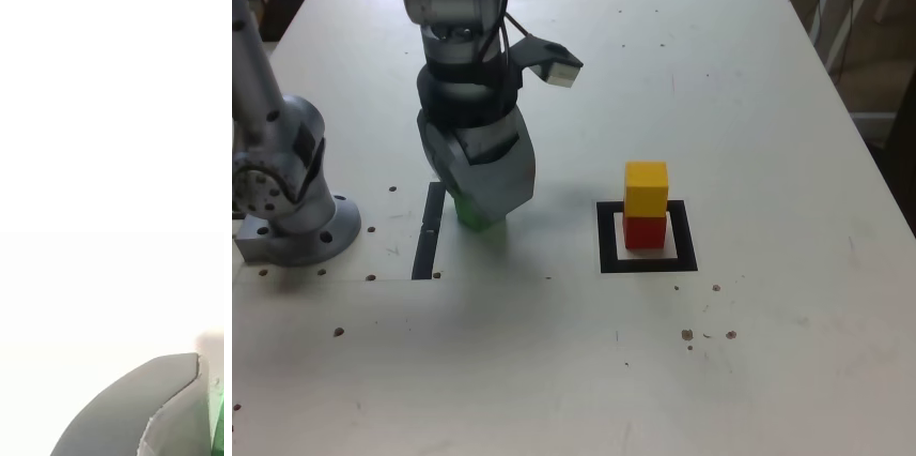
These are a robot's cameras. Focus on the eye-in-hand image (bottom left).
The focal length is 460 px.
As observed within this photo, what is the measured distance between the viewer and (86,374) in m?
0.175

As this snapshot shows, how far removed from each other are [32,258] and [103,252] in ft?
0.082

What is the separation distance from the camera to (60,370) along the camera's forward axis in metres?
0.178

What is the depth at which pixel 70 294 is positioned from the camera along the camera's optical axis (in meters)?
0.163

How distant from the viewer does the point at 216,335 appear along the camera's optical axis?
0.497 feet

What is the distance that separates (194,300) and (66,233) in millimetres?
45

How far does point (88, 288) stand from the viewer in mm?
160

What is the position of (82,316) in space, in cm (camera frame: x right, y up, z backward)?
(-1.0, 0.9, -16.5)

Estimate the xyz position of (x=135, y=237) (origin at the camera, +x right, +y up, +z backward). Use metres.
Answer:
(0.008, 0.033, -0.147)

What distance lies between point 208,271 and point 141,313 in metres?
0.027

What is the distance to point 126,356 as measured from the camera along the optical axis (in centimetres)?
16.6

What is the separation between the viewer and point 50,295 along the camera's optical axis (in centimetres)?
16.6

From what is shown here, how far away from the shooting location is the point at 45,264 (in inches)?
6.36

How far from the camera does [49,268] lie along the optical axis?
16.2cm

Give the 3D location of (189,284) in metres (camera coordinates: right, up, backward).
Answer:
(0.025, 0.019, -0.148)
